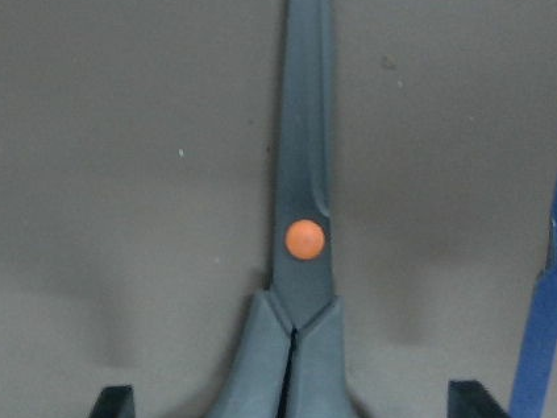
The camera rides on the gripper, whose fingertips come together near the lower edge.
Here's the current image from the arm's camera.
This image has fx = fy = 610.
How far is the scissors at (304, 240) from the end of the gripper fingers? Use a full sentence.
Measured at the fingertips, my distance to the scissors at (304, 240) is 4.3 cm.
